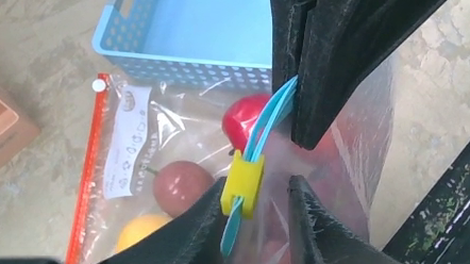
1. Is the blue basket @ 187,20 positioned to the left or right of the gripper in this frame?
left
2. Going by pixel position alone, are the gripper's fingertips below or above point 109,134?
below
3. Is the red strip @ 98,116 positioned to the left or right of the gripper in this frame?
left
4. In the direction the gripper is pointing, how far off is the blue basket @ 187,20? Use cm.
38.3 centimetres
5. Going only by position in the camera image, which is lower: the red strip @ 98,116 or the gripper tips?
the gripper tips
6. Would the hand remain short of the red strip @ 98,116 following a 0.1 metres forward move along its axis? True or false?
true
